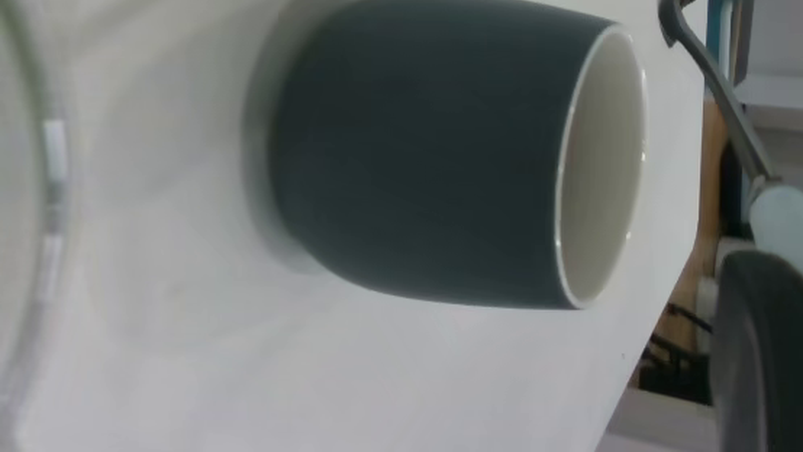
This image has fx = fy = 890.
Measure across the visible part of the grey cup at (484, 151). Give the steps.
Actual size ≈ 11.8 cm
Opposite edges: (273, 116), (639, 177)
Size in the image = sqrt((639 - 273)^2 + (177 - 116)^2) = 371 px
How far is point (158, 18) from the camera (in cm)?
21.9
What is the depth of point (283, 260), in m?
0.277
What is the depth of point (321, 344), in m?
0.302
